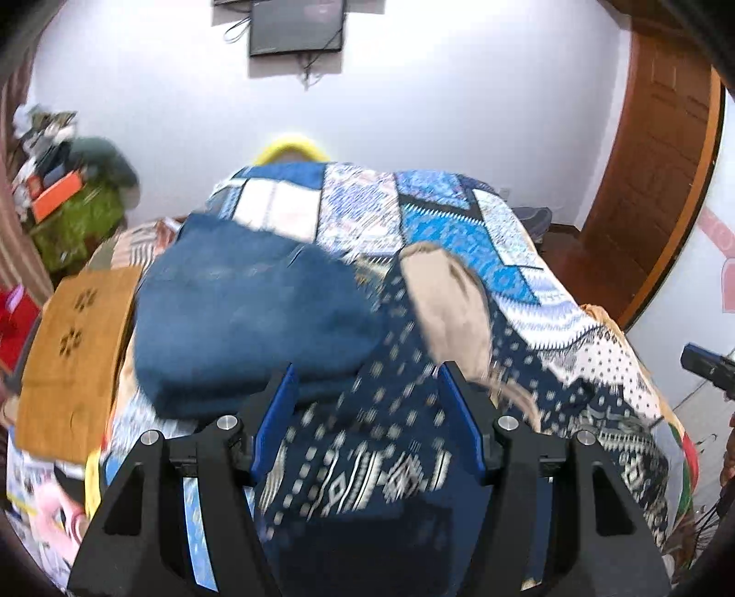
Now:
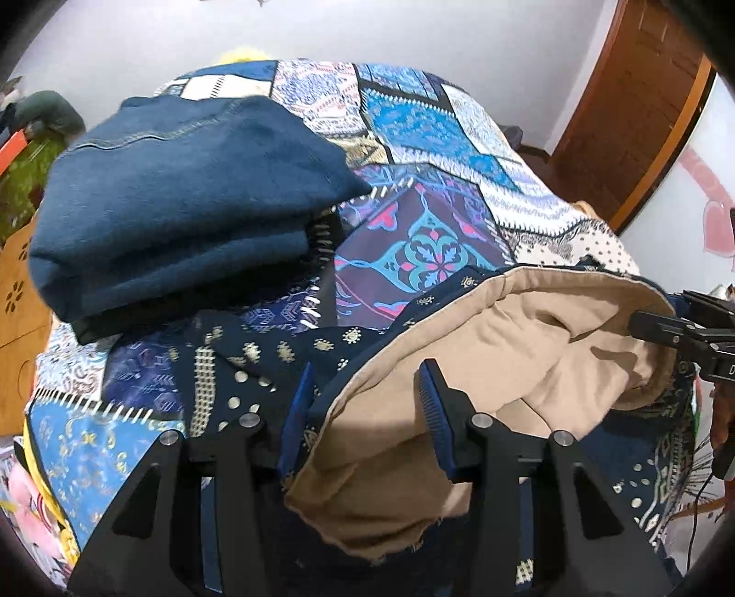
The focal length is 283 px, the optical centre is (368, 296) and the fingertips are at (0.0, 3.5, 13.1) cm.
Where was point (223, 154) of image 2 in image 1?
[289, 311]
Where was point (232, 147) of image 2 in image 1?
[296, 305]
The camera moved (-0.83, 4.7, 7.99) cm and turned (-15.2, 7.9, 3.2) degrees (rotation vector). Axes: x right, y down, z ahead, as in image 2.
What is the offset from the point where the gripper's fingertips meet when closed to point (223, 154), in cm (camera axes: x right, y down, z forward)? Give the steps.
Match in image 1: (289, 311)
Lens distortion: too large to triangulate
Depth by eye ~ 14.0 cm
Right of the camera ~ -8.9 cm
Down from the camera ~ -8.7 cm
Offset = (right, down, depth) - fingertips = (-8.9, -8.7, 14.0) - (0.0, 3.5, 13.1) = (-8.9, -12.2, 0.9) cm
Would the fingertips close on that exact spot? no
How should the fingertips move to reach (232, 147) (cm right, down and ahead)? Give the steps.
Match in image 1: (296, 305)
Lens distortion: too large to triangulate
Depth by eye ~ 14.6 cm
Right of the camera ~ -8.6 cm
Down from the camera ~ -9.5 cm
Offset = (right, down, depth) - fingertips = (-8.6, -9.5, 14.6) - (0.0, 3.5, 13.1) = (-8.6, -13.0, 1.5) cm
Would the fingertips close on that exact spot? no
